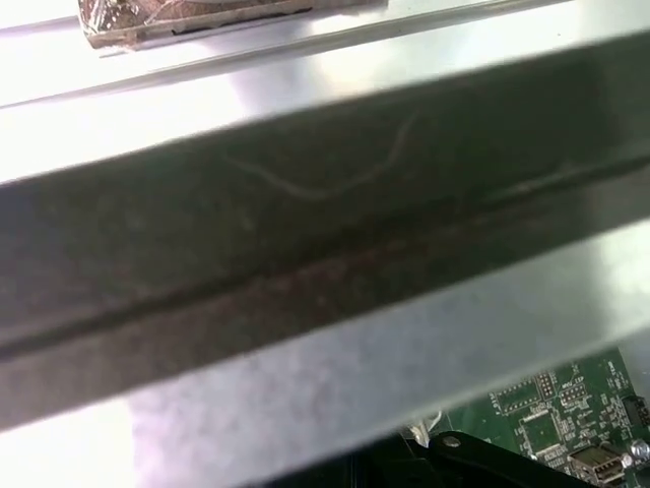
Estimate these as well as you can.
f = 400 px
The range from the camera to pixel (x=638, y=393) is 0.20 m.
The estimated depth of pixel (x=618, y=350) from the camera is 0.19 m.
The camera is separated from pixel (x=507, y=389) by 0.18 m.
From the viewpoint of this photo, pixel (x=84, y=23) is 0.19 m away.
